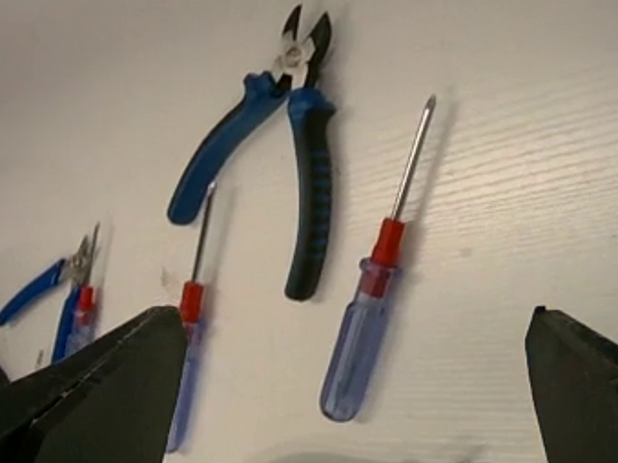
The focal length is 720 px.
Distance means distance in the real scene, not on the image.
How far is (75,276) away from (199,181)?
0.135 metres

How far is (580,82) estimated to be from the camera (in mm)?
296

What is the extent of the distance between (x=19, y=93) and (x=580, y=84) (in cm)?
43.7

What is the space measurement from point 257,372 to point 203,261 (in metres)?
0.076

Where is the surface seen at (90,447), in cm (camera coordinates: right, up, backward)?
(-3.1, -3.0, -10.3)

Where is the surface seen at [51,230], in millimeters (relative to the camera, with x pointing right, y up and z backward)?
(-185, 1, -529)

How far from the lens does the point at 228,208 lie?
42.0 cm

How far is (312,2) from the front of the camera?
390 mm

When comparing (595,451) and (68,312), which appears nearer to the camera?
(595,451)

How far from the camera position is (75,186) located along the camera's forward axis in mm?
515

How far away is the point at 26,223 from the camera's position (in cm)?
55.0

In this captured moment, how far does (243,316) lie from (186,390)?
6.0 cm

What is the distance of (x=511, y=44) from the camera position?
1.039ft

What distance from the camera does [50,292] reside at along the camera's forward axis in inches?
20.70

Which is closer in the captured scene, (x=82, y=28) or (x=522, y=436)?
(x=522, y=436)

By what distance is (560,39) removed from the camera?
0.994ft

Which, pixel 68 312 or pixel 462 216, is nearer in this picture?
pixel 462 216

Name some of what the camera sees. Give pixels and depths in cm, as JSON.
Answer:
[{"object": "blue screwdriver", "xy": [376, 290], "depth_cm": 33.8}]
